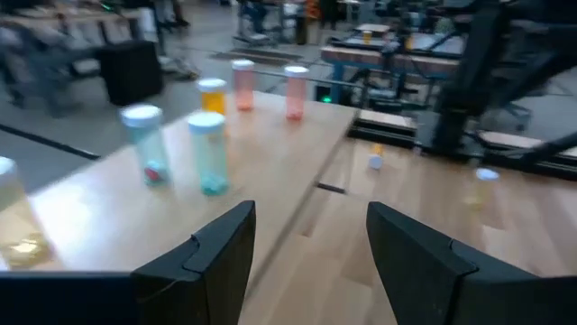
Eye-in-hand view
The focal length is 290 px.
[INFO] gripper line to the pink bottle at (295, 72), vertical (wrist cam) (cm): 4.0 up
[INFO] the pink bottle at (295, 72) lateral displacement (cm): 0.5 to the left
[INFO] estimated depth of the pink bottle at (295, 72) (cm): 35.0
